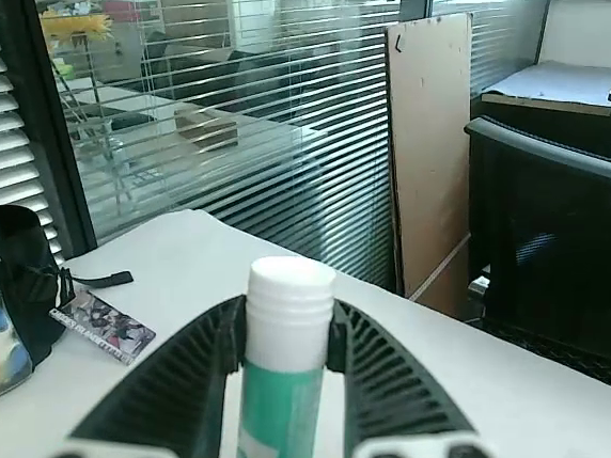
Q: The spot at <3, 454> is less than 20 cm from camera, true? True or false?
A: False.
Q: I want to know how far the spot at <187, 135> is from the camera. Use cm. Round it. Leave out the unit.
A: 79
Q: Distance from camera to the spot at <533, 164>: does it exceed 63 cm? True or false?
A: False.
Q: I'd like the distance from the camera to the spot at <5, 436>. Use cm. Round it. Leave out the unit.
A: 42
Q: Please identify which of the spot at <508, 425> and the spot at <170, 173> is nearest the camera.
A: spot at <508, 425>
Q: What's the 3D distance the spot at <605, 120> to the spot at <170, 173> in cm? Round it. Leave out the unit.
A: 119
Q: How far from the camera would you say the spot at <605, 120> is in cm? Round it. Leave out the unit.
A: 132
